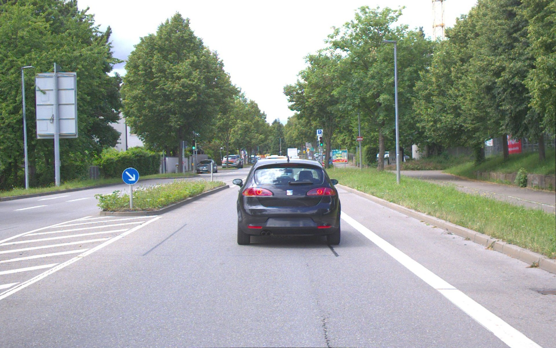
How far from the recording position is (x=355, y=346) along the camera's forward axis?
7.85 metres

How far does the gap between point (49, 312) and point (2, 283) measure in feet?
7.80

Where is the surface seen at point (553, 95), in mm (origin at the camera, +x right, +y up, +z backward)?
(9230, 2481, -33019)

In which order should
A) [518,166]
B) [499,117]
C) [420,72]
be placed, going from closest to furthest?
1. [499,117]
2. [518,166]
3. [420,72]

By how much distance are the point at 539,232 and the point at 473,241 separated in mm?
1825

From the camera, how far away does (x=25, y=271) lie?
12.7 meters

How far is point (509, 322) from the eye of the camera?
882 centimetres

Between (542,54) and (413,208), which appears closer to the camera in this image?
(413,208)

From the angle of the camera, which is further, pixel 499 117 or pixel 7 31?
pixel 7 31

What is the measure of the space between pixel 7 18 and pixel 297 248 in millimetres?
43586

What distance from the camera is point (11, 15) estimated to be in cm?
5559

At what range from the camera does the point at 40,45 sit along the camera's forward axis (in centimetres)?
5927

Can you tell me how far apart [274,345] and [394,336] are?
3.43 ft

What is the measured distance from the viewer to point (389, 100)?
2416 inches

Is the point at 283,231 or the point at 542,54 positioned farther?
the point at 542,54

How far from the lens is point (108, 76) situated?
230 feet

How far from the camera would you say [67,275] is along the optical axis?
40.3 feet

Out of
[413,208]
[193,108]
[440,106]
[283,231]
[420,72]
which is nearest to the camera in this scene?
[283,231]

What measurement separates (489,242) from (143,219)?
9018 mm

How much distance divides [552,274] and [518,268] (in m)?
0.74

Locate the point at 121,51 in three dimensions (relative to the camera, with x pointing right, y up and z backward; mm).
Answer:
(-11133, 8462, -71348)

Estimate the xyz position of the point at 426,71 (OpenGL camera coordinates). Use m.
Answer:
(9.21, 5.97, -60.59)

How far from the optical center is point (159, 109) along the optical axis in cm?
7883
